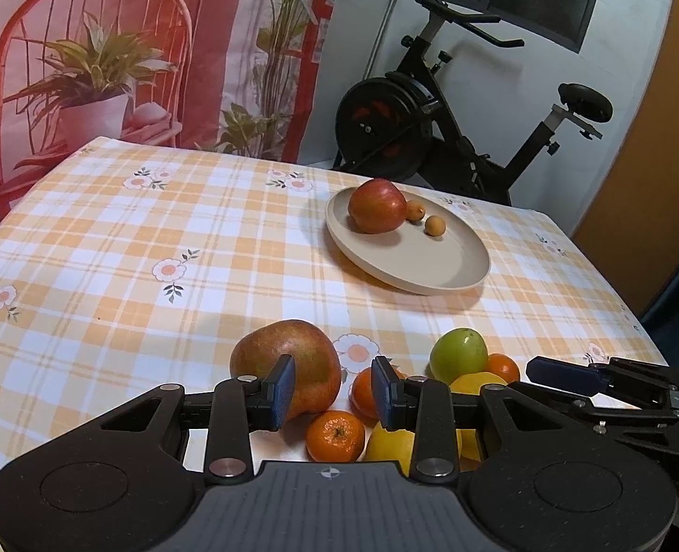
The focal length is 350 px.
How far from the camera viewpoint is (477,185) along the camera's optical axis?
1.24 metres

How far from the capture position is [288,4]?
69.1cm

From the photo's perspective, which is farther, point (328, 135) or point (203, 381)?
point (328, 135)

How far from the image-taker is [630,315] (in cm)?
43.9

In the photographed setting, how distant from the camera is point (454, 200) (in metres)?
0.56

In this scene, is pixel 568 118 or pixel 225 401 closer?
pixel 225 401

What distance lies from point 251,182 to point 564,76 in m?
1.38

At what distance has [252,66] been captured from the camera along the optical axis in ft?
2.43

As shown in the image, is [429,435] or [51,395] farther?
[51,395]

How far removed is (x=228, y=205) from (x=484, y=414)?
0.36 meters

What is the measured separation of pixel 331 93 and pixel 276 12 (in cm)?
83.8

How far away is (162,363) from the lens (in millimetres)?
220

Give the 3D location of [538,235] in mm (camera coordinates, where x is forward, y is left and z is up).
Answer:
(555, -355, 73)

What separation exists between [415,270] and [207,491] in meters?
0.34

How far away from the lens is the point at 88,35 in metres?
0.35

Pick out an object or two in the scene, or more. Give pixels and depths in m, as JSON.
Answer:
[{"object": "beige plate", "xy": [451, 262], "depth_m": 0.401}, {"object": "printed backdrop", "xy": [102, 55], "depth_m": 0.400}, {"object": "reddish-brown apple", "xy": [312, 359], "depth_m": 0.192}, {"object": "green fruit", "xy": [458, 354], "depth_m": 0.244}, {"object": "exercise bike", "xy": [437, 117], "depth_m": 1.240}, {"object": "red apple", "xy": [376, 206], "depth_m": 0.367}]

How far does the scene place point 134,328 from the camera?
0.23 meters

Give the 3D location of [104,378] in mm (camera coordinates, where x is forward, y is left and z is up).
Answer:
(196, 161, -70)
